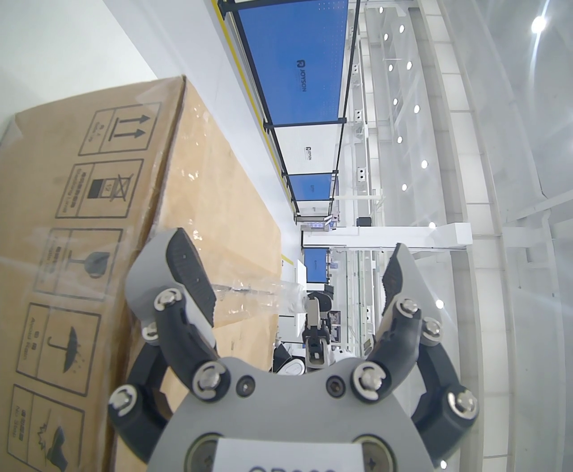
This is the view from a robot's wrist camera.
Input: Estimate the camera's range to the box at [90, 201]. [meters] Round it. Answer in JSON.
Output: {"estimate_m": 0.1}
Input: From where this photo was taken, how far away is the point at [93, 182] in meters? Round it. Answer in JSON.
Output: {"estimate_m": 0.1}
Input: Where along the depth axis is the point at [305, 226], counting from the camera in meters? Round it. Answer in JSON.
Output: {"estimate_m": 7.1}
